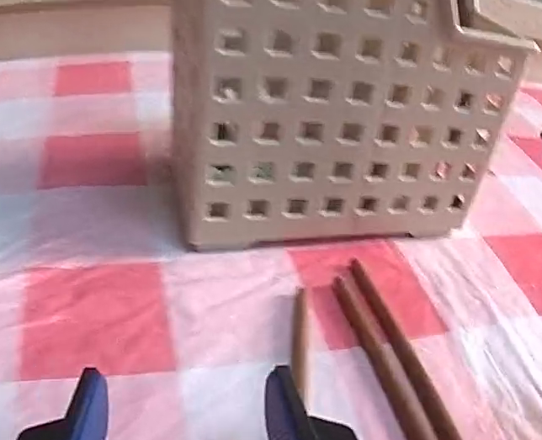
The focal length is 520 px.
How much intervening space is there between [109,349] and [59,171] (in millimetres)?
124

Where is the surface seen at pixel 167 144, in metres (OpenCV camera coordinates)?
(-0.059, -0.044, 0.295)

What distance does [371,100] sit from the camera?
0.196 meters

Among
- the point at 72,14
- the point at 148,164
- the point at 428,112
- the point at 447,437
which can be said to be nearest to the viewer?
the point at 447,437

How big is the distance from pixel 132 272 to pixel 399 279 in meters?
0.117

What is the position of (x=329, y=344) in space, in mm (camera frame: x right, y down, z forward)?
(23, 47, 194)

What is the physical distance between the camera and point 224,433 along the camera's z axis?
0.515ft

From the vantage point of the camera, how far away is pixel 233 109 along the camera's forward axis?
18.4cm

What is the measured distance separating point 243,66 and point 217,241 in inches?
3.12

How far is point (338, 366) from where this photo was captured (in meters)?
0.186

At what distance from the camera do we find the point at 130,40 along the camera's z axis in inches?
15.66

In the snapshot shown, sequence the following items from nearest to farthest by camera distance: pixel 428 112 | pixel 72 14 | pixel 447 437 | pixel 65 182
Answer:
pixel 447 437 < pixel 428 112 < pixel 65 182 < pixel 72 14

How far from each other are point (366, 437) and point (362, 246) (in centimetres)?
10.1

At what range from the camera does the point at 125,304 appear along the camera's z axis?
193 mm

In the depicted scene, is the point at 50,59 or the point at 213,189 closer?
the point at 213,189

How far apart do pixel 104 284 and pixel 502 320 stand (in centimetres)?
17.5

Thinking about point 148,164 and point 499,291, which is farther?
point 148,164

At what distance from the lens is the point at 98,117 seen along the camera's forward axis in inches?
12.26

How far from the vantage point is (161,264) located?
21.5 cm

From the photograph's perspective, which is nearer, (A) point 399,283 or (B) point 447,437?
(B) point 447,437

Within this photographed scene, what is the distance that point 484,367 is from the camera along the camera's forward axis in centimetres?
19.6

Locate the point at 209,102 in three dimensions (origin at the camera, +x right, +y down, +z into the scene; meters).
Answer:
(-0.021, -0.042, 0.179)

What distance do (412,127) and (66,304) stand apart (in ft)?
0.514
